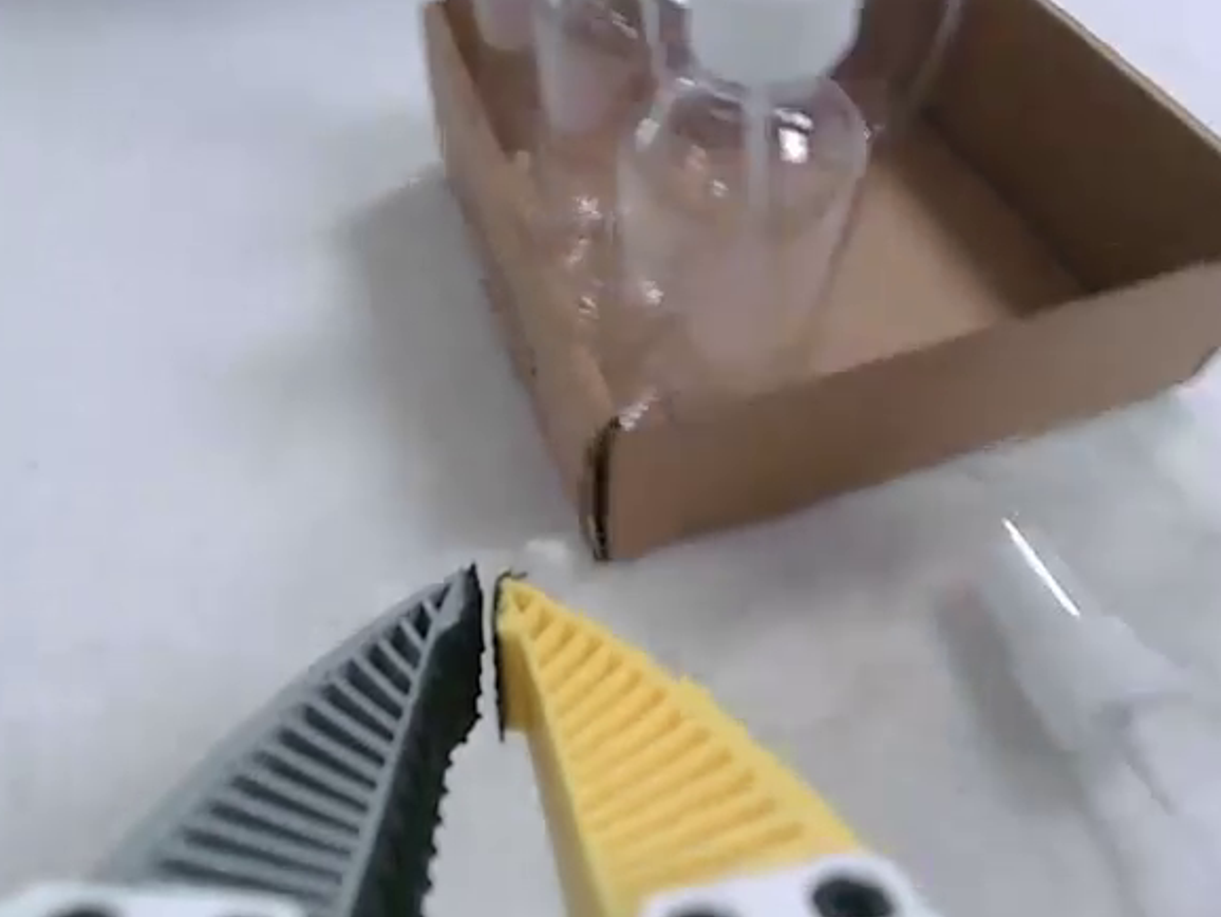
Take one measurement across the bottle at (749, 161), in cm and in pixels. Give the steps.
True span ≈ 4.1 cm
Opposite edges: (623, 147), (860, 174)
Span in pixels = √((860 − 623)² + (174 − 147)²) = 239 px
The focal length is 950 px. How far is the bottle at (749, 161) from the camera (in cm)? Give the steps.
Depth = focal length × true span / span in pixels = 950 × 4.1 / 239 = 16.3 cm
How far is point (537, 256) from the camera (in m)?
0.201
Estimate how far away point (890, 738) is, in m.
0.192
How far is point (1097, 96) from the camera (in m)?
0.239
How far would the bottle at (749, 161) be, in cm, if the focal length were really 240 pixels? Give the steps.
Depth = focal length × true span / span in pixels = 240 × 4.1 / 239 = 4.1 cm
